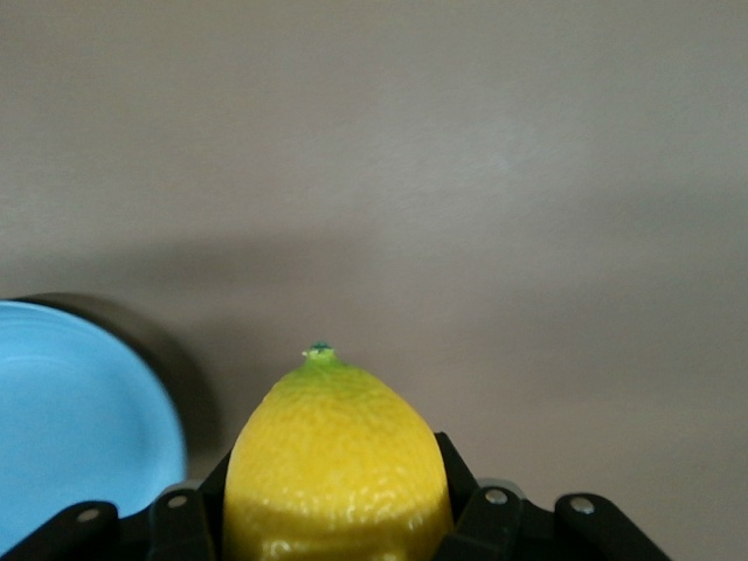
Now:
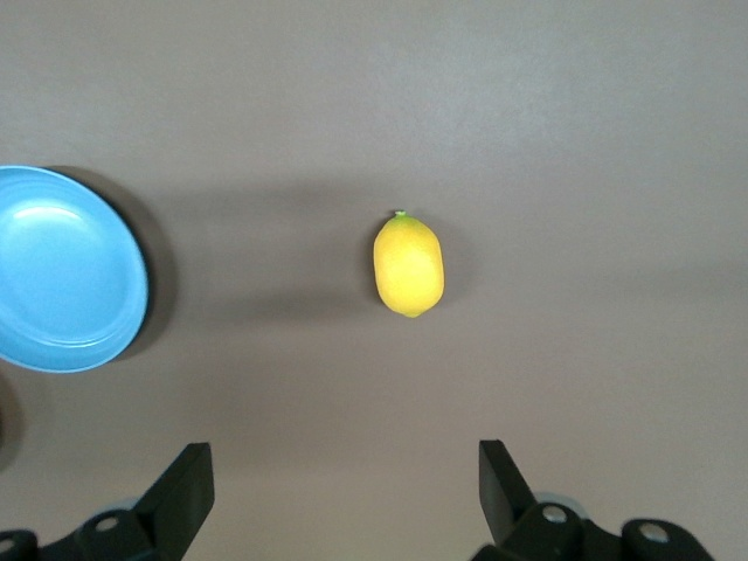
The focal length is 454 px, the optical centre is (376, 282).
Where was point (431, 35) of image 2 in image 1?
[557, 113]
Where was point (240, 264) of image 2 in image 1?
hidden
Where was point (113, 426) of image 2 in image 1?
out of view
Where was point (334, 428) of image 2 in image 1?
out of view
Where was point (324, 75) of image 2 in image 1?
[423, 163]
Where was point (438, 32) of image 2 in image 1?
[565, 109]
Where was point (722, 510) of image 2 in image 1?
out of view
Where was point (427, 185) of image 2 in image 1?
[552, 296]
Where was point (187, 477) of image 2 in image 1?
on the gripper
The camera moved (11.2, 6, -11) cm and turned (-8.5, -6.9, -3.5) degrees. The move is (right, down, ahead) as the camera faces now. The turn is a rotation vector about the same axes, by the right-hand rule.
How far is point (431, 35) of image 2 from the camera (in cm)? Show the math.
In image 1: (557, 113)
Lens distortion: small
Corrected for the turn = (557, 113) rotated by (8.5, 6.9, 3.5) degrees = (654, 33)
Parallax in x = 654 - 431 = 223 px
Pixels from centre = 654 - 376 = 278 px
Depth = (focal length * move right - pixels from centre * move ahead) / parallax = (454 * 11.2 - 278 * (-11)) / 223 = (5084.8 - (-3058)) / 223 = 8142.8 / 223 = 36.5 cm
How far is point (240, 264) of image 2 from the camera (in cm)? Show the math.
In image 1: hidden, so can't triangulate
Depth by eye: about 42.7 cm
